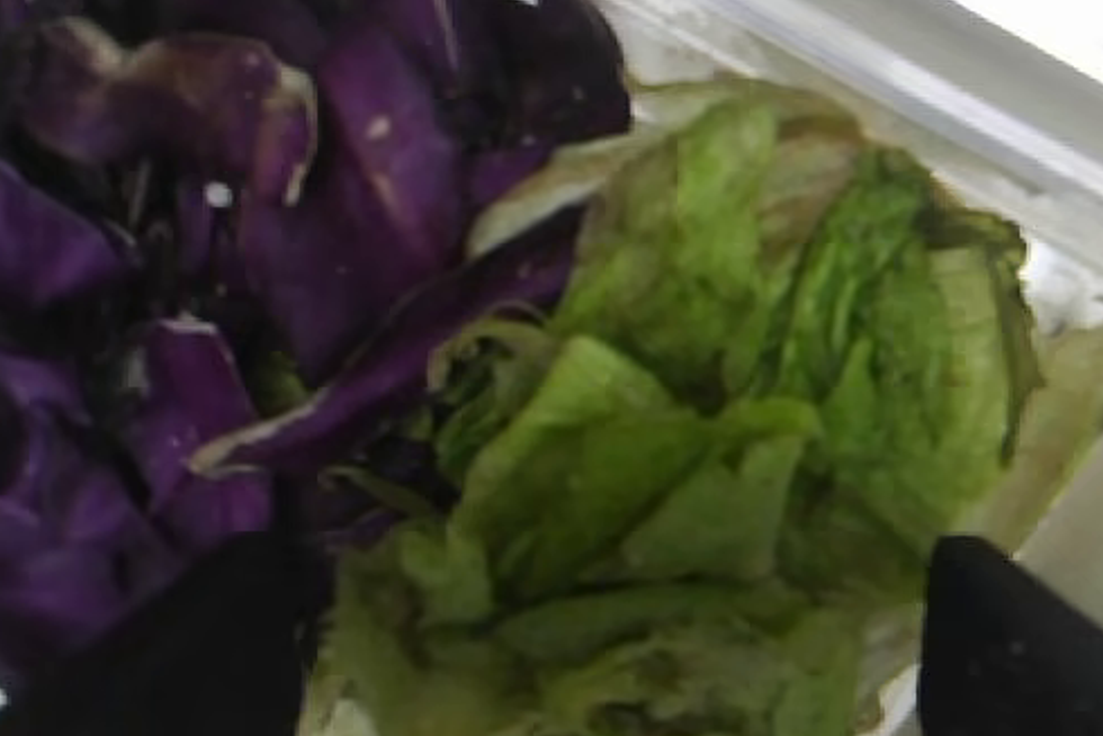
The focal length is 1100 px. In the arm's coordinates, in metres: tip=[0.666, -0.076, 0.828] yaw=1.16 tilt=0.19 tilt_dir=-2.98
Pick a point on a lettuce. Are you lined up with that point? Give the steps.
Lettuce: at (741, 487)
Spot straight below the gripper: (615, 596)
Gap right in the image ≈ 0.014 m
Gap up in the image ≈ 0.016 m
Image right, in the arm's axes = (cos(yaw), sin(yaw)) = (cos(1.16), sin(1.16)) = (0.399, 0.917)
Image up, in the arm's axes = (-sin(yaw), cos(yaw)) = (-0.917, 0.399)
Move = gap right × image right + gap up × image up = 0.014 × (0.399, 0.917) + 0.016 × (-0.917, 0.399) = (-0.009, 0.019) m
New position = tip + move = (0.666, -0.076) + (-0.009, 0.019) = (0.657, -0.057) m
Distance to move = √((-0.009)² + 0.019²) = 0.021 m
Lined up (within 0.02 m)? 0.021 ≥ 0.02, so no
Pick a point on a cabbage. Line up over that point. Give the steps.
Cabbage: at (158, 264)
Spot straight below the gripper: (615, 596)
Gap right in the image ≈ -0.062 m
Gap up in the image ≈ 0.033 m
Image right, in the arm's axes = (cos(yaw), sin(yaw)) = (cos(1.16), sin(1.16)) = (0.399, 0.917)
Image up, in the arm's axes = (-sin(yaw), cos(yaw)) = (-0.917, 0.399)
Move = gap right × image right + gap up × image up = -0.062 × (0.399, 0.917) + 0.033 × (-0.917, 0.399) = (-0.055, -0.044) m
New position = tip + move = (0.666, -0.076) + (-0.055, -0.044) = (0.611, -0.120) m
Distance to move = √((-0.055)² + (-0.044)²) = 0.070 m
Lined up to begin with (within 0.02 m)? 0.070 ≥ 0.02, so no
